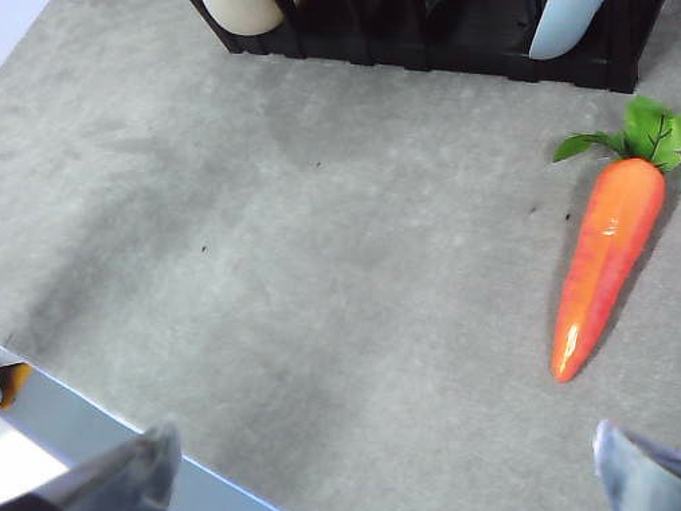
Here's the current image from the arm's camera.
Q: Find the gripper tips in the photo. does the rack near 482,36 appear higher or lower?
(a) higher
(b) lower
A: (a) higher
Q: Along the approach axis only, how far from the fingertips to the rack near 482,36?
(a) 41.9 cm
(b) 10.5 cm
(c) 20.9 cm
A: (a) 41.9 cm
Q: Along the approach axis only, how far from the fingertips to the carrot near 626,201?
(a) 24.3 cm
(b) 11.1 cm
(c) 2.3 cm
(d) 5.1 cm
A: (a) 24.3 cm
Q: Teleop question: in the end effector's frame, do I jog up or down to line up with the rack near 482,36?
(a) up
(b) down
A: (a) up
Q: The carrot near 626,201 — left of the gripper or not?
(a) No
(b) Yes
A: (a) No
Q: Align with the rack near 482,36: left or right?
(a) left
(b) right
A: (b) right
